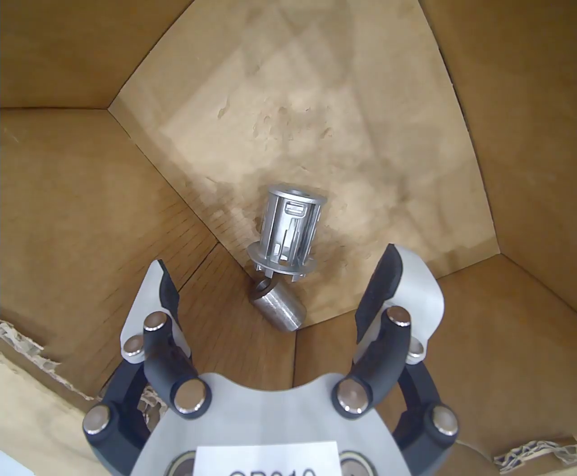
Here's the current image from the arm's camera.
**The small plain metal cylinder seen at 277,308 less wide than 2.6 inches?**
Yep

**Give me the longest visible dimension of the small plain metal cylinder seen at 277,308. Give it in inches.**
~2.2 inches

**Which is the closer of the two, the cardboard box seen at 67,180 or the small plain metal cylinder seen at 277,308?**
The cardboard box

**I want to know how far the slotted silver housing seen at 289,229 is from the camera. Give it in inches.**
~6.2 inches

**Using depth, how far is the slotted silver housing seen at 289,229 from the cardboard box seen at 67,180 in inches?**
~5.4 inches

